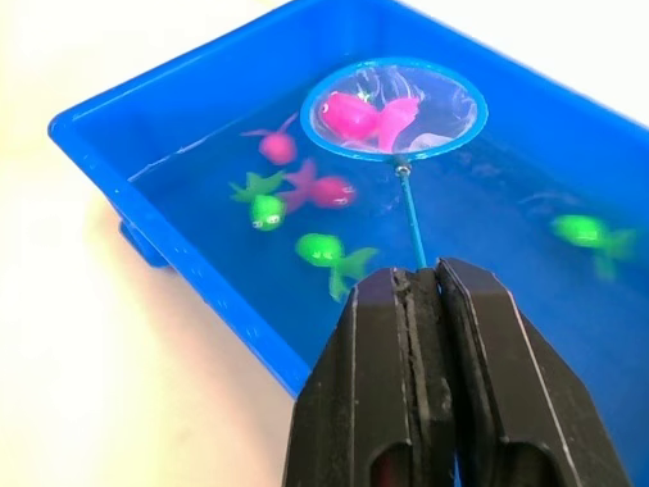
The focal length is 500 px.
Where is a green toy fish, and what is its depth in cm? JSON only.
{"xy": [588, 232], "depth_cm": 24.9}
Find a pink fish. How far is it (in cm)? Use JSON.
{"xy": [277, 146], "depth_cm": 28.5}
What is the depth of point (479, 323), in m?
0.067
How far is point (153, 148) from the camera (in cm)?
27.5
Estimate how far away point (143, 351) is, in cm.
23.7
